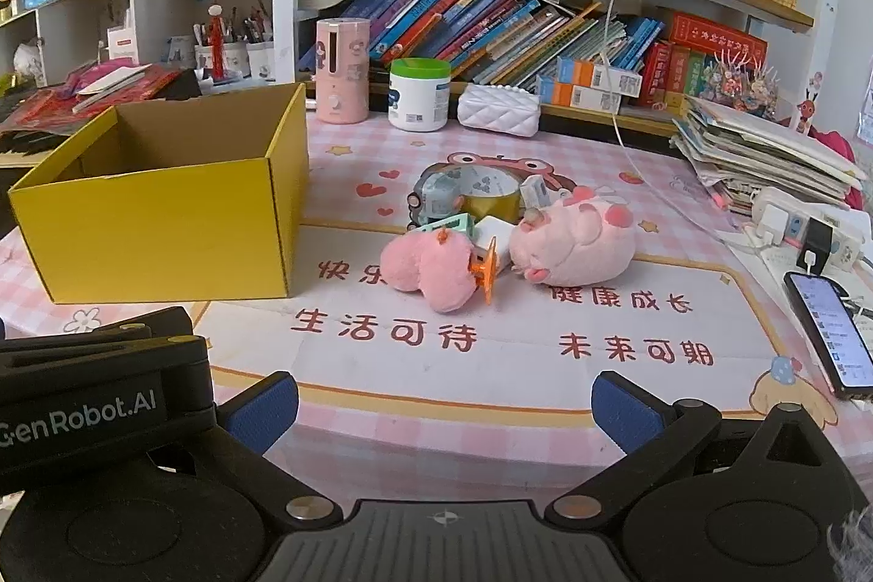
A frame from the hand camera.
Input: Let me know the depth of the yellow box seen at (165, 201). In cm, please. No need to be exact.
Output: ~28 centimetres
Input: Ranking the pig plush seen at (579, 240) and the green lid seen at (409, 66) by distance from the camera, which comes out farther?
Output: the green lid
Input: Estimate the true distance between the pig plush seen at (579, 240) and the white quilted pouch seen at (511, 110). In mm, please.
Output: ~366 millimetres
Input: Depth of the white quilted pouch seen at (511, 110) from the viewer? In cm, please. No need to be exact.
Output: ~65 centimetres
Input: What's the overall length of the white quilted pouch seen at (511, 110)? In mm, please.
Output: ~124 millimetres
